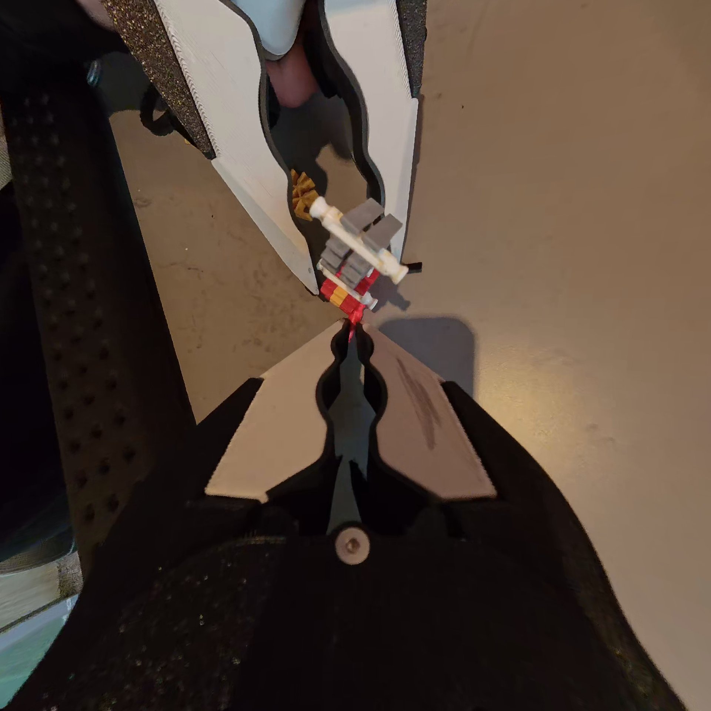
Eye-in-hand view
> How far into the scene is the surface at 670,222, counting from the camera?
~4.7 inches
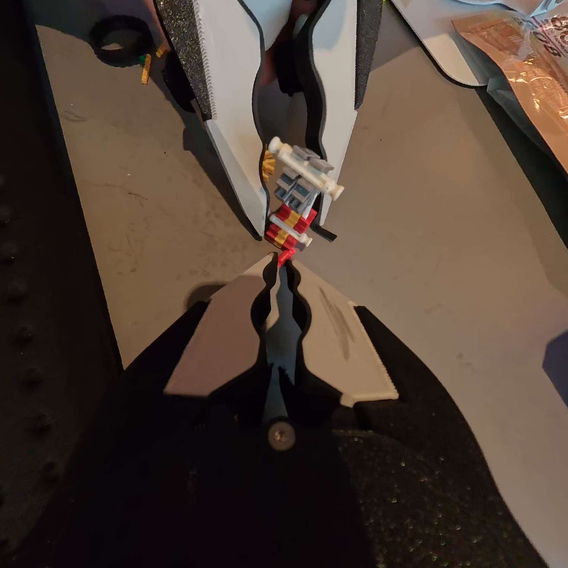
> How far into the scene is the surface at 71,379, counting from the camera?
~4.6 inches
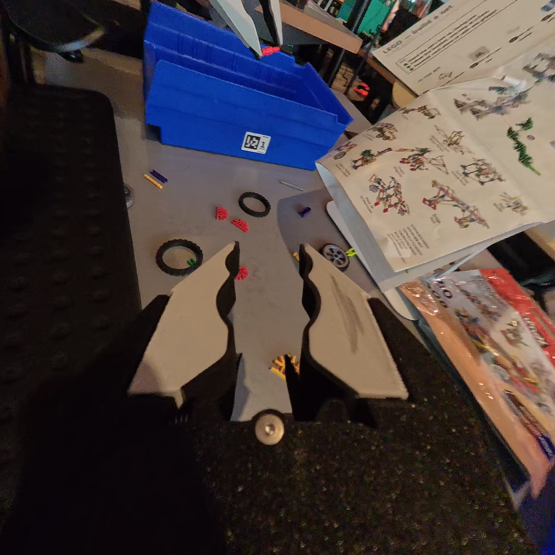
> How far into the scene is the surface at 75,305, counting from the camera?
~6.9 inches
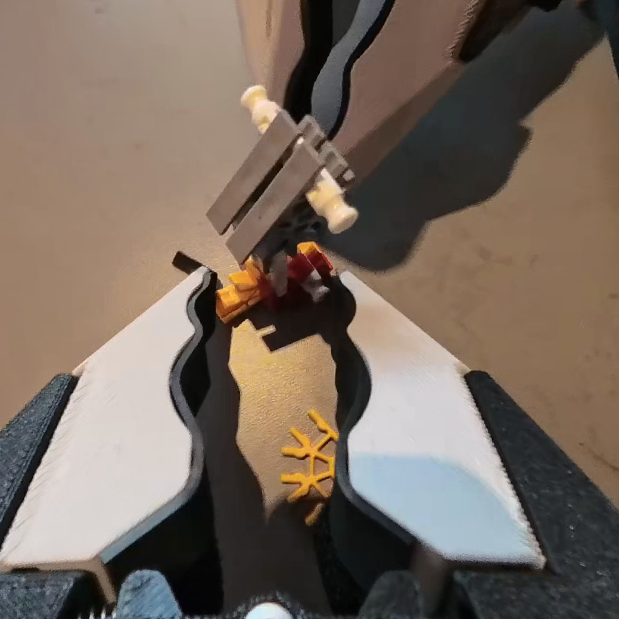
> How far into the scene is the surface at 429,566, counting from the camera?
~2.5 inches
